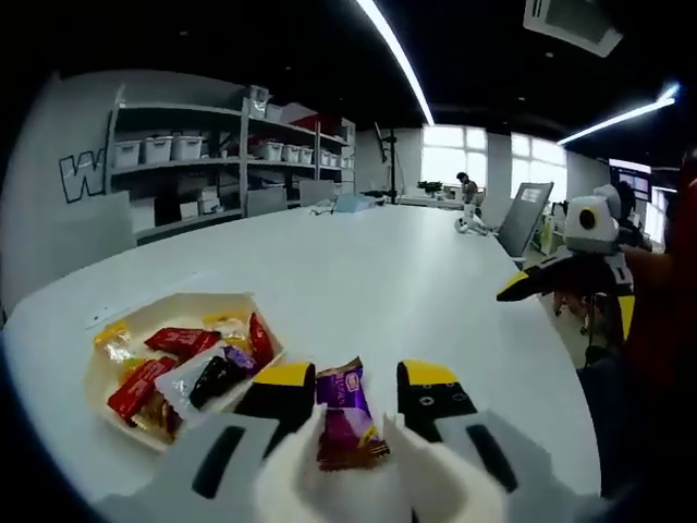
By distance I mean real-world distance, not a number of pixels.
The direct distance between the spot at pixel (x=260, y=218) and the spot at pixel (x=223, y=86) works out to 2.7 metres.
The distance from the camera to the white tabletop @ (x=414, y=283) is 0.4 metres.
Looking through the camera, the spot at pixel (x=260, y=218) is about 1.1 metres away.
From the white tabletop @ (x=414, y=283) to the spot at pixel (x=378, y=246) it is 0.2 metres.
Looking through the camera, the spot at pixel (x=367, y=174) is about 5.4 metres away.
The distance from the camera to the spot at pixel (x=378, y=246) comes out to 0.6 metres.
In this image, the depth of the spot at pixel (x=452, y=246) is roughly 0.6 metres.
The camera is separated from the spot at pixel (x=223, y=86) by 2.1 metres.
